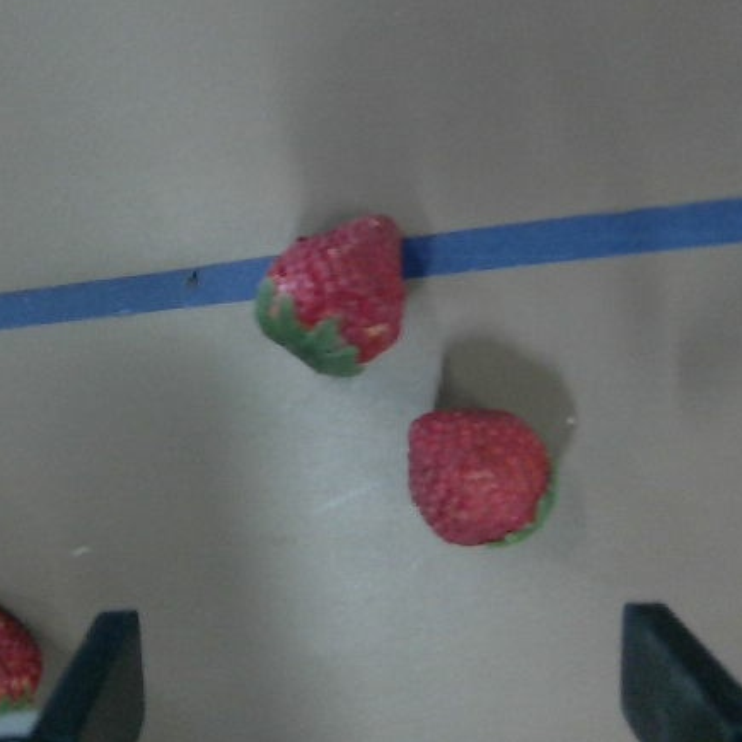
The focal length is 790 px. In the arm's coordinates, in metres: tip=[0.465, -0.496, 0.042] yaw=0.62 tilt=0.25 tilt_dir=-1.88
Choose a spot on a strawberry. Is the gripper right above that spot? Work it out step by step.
Strawberry: pixel (331, 295)
Where the gripper would land: (400, 520)
Gap right in the image ≈ -0.011 m
Gap up in the image ≈ 0.064 m
Image right, in the arm's axes = (cos(yaw), sin(yaw)) = (cos(0.62), sin(0.62)) = (0.814, 0.581)
Image up, in the arm's axes = (-sin(yaw), cos(yaw)) = (-0.581, 0.814)
Move = gap right × image right + gap up × image up = -0.011 × (0.814, 0.581) + 0.064 × (-0.581, 0.814) = (-0.046, 0.046) m
Target = tip + move = (0.465, -0.496) + (-0.046, 0.046) = (0.419, -0.450) m
Distance to move = √((-0.046)² + 0.046²) = 0.065 m
Lined up (within 0.02 m)? 0.065 ≥ 0.02, so no
